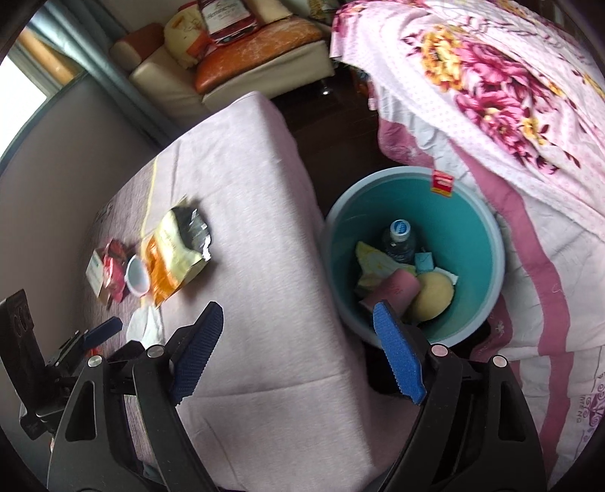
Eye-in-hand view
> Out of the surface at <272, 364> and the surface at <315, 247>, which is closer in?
the surface at <272, 364>
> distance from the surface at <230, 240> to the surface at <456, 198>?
29.7 cm
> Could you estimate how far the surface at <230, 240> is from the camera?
26.0 cm
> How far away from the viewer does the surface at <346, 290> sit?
32.1 cm
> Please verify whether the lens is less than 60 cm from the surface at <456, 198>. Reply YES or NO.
YES
